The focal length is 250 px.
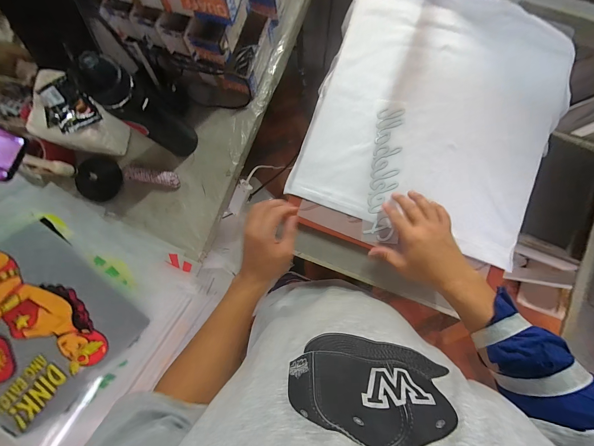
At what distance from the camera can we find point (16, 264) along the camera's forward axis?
1.395ft

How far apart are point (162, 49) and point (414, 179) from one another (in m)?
0.614

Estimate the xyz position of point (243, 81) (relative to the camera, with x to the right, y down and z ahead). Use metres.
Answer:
(-0.122, -0.321, 0.577)

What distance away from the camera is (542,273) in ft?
3.051

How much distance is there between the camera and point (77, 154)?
2.176 ft

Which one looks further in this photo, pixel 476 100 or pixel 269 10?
pixel 269 10

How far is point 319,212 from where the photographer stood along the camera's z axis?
0.474 metres

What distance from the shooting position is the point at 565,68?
0.467 metres

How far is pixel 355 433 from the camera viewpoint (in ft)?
0.594

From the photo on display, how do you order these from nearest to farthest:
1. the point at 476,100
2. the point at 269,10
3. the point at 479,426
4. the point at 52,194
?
the point at 479,426, the point at 476,100, the point at 52,194, the point at 269,10

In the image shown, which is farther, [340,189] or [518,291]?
[518,291]

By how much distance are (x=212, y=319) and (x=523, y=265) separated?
1109mm

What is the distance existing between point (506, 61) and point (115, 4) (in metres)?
0.745

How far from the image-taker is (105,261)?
453 mm

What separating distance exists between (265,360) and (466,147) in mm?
488

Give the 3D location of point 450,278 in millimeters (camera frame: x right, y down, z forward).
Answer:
(209, 75, 346)

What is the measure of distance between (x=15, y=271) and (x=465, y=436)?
63.9cm

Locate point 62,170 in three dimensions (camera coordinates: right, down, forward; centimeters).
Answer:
(-48.6, -10.8, 52.7)

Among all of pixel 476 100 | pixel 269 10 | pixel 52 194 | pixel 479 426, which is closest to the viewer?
pixel 479 426

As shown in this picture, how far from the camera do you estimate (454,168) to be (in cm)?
46.7

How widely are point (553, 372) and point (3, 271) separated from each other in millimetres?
771

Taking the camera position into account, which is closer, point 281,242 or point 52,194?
point 281,242

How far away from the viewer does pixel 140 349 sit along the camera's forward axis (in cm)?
47.6
